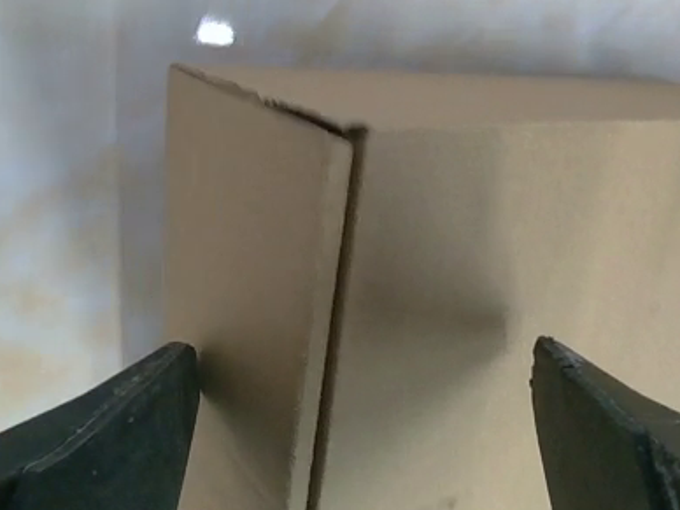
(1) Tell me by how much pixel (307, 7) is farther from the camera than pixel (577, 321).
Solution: around 28 millimeters
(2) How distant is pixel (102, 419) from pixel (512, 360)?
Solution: around 96 millimeters
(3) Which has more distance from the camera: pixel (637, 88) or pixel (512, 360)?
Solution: pixel (637, 88)
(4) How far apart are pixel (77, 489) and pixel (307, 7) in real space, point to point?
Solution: around 153 millimeters
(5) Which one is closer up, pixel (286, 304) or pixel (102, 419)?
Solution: pixel (102, 419)
